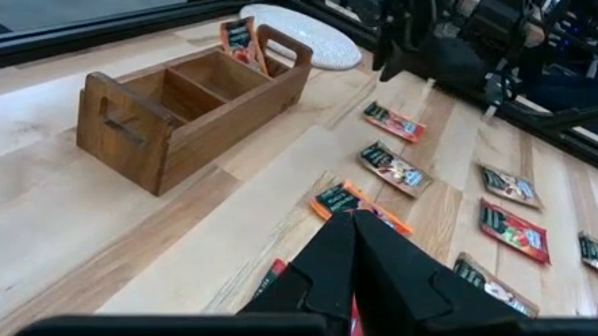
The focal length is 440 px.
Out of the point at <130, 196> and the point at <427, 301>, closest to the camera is the point at <427, 301>.
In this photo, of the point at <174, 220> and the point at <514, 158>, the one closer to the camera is the point at <174, 220>.
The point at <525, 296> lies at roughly 0.365 metres from the camera.
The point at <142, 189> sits 0.320 metres from the camera.
